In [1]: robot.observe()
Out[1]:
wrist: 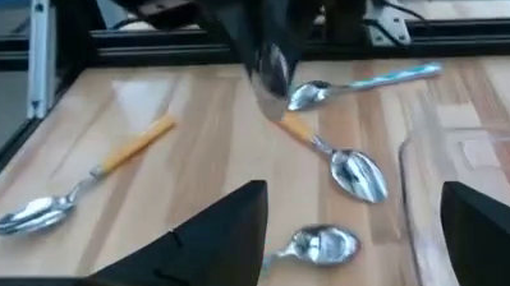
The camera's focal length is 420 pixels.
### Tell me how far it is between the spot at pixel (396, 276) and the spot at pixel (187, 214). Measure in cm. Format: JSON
{"result_cm": 18.5}

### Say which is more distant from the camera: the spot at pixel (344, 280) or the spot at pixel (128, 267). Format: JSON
{"result": "spot at pixel (344, 280)"}

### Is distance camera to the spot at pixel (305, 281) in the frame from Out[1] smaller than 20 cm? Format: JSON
{"result": false}

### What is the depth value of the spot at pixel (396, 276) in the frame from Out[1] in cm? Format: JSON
{"result_cm": 30.3}

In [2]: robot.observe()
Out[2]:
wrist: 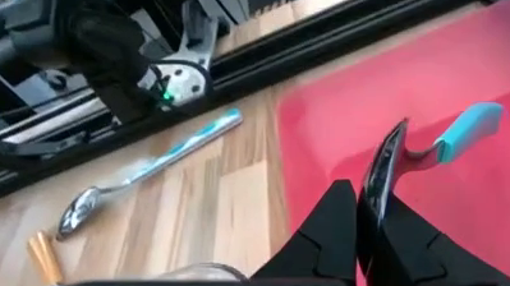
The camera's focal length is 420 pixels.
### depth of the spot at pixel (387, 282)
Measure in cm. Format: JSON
{"result_cm": 7.2}

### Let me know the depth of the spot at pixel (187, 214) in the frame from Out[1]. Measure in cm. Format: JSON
{"result_cm": 37.9}

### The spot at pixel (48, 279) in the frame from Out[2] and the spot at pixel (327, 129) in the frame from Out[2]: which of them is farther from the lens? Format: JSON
{"result": "spot at pixel (48, 279) in the frame from Out[2]"}

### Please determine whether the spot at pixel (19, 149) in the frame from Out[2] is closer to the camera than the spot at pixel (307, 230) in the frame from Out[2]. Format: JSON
{"result": false}

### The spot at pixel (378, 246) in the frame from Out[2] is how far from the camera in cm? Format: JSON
{"result_cm": 7.8}

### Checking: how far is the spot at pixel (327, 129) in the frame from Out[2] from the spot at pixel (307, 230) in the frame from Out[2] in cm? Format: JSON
{"result_cm": 21.8}

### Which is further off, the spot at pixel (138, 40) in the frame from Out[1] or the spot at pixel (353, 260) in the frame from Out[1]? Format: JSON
{"result": "spot at pixel (138, 40) in the frame from Out[1]"}

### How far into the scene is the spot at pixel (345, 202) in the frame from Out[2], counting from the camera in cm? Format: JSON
{"result_cm": 8.9}

